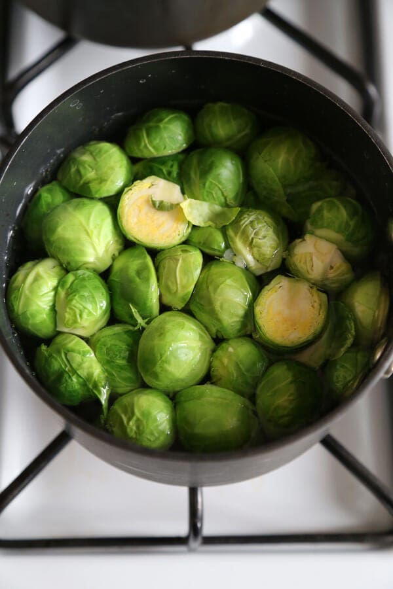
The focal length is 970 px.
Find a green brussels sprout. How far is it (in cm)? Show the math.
Position in the image: (281, 165)
Edge pixels: (268, 206), (292, 128)
Apparent size = √((292 - 268)² + (206 - 128)²) = 82 px
Physical size ≈ 3.8 cm
Depth = focal length × physical size / apparent size = 970 × 3.8 / 82 = 45.0 cm
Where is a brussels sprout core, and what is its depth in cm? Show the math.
Position in the image: (289, 313)
Edge pixels: (260, 339), (317, 290)
Apparent size = √((317 - 260)² + (339 - 290)²) = 75 px
Physical size ≈ 3.3 cm
Depth = focal length × physical size / apparent size = 970 × 3.3 / 75 = 42.7 cm
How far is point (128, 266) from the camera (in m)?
0.436
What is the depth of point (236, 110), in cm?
45.8
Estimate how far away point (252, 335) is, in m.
0.437
